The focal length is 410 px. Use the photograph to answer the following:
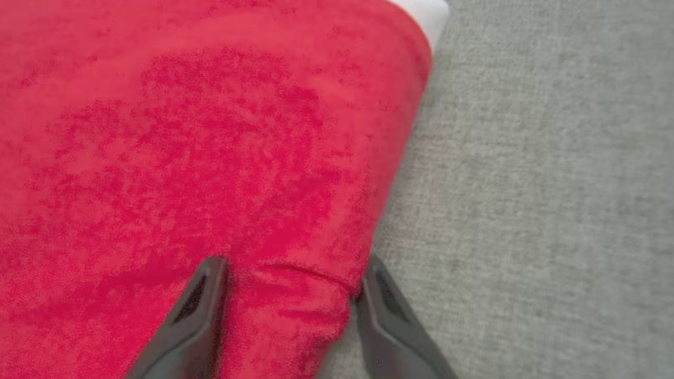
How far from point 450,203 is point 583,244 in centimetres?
2.7

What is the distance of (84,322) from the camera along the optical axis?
91mm

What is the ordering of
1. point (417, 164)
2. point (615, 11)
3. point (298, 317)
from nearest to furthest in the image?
point (298, 317)
point (417, 164)
point (615, 11)

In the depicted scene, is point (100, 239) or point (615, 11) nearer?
point (100, 239)

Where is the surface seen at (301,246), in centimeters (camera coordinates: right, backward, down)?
(-0.8, -9.0, 1.3)

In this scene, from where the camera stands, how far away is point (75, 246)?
97 mm

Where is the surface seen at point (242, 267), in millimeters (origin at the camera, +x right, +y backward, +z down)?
(-22, -93, 18)

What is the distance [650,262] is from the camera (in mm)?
80

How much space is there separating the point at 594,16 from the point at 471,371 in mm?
109

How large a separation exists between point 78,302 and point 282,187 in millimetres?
59

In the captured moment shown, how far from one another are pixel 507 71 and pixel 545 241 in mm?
54

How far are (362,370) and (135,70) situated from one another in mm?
97

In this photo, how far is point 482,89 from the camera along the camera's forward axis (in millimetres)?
117

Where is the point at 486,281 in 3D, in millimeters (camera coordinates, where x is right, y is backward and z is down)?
(29, -84, 18)

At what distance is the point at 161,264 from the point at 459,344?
70mm

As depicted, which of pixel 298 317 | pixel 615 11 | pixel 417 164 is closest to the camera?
pixel 298 317

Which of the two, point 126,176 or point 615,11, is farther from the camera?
point 615,11

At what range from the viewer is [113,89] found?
0.108 m

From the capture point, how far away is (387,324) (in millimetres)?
76

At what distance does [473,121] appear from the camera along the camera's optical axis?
11.1 centimetres

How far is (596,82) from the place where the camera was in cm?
11.1

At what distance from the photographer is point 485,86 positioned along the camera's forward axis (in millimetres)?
118
